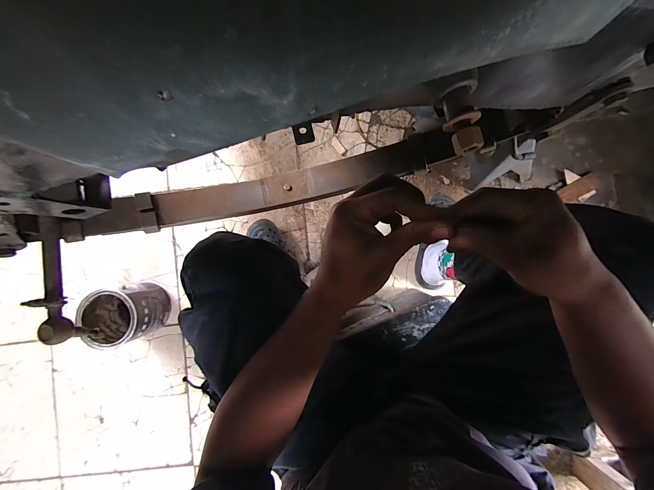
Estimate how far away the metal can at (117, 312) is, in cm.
74.7
